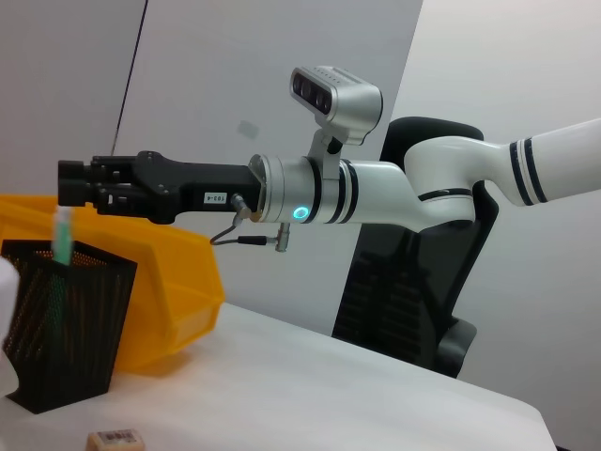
The point at column 495, row 242 is how far from the camera?
A) 4.7 ft
B) 7.9 ft
B
I'd like to know the distance between the office chair located at column 413, row 309 and the green-and-white glue stick located at column 62, row 234.
A) 4.5 ft
B) 3.2 ft
A
For this image, determine the depth of the pen holder located at column 66, row 325.
A) 12.9 ft
B) 2.8 ft
C) 6.1 ft
D) 1.3 ft
D
What distance separates the pen holder located at column 66, row 325 from the point at column 596, row 275?
A) 8.0 ft
B) 4.0 ft
A
How far is it from the point at column 34, row 272 over to the point at column 20, row 246?
A) 0.1 ft
B) 0.2 ft
A
Please tell me the depth of the office chair located at column 413, row 309 as seen from the camera.
A) 3.6 ft
B) 5.5 ft
B
Estimate the distance from the camera to the green-and-white glue stick located at column 62, row 234.
A) 0.8 ft
B) 1.5 ft
B
Report the point-to-point distance between the point at column 562, row 363 and the point at column 558, row 124.
A) 4.9 ft
B) 3.3 ft
B
